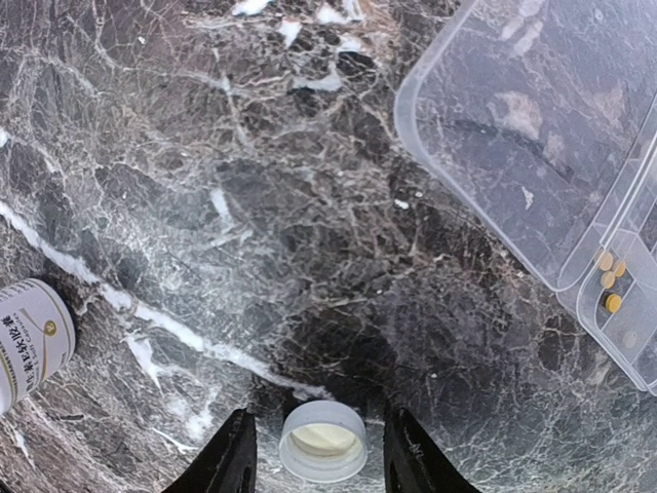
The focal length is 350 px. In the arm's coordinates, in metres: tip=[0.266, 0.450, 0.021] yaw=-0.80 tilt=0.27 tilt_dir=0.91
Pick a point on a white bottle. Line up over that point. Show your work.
White bottle: at (37, 333)
Spot straight below the gripper: (320, 426)
Gap right in the image ≈ -0.084 m
Gap up in the image ≈ 0.030 m
Image right, in the arm's axes = (cos(yaw), sin(yaw)) = (cos(-0.80), sin(-0.80)) = (0.697, -0.717)
Image up, in the arm's axes = (-sin(yaw), cos(yaw)) = (0.717, 0.697)
Move = gap right * image right + gap up * image up = -0.084 * (0.697, -0.717) + 0.030 * (0.717, 0.697) = (-0.037, 0.081) m
Goal = tip + move = (0.266, 0.450) + (-0.037, 0.081) = (0.229, 0.531) m
Length of the move = sqrt((-0.037)^2 + 0.081^2) = 0.089 m
Lined up to begin with (within 0.02 m)? 0.089 >= 0.02, so no
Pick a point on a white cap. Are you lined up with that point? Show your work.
White cap: at (322, 449)
Spot straight below the gripper: (320, 426)
Gap right in the image ≈ 0.001 m
Gap up in the image ≈ -0.006 m
Image right, in the arm's axes = (cos(yaw), sin(yaw)) = (cos(-0.80), sin(-0.80)) = (0.697, -0.717)
Image up, in the arm's axes = (-sin(yaw), cos(yaw)) = (0.717, 0.697)
Move = gap right * image right + gap up * image up = 0.001 * (0.697, -0.717) + (-0.006) * (0.717, 0.697) = (-0.004, -0.005) m
Goal = tip + move = (0.266, 0.450) + (-0.004, -0.005) = (0.262, 0.445) m
Length of the move = sqrt((-0.004)^2 + (-0.005)^2) = 0.006 m
Lined up (within 0.02 m)? 0.006 < 0.02, so yes
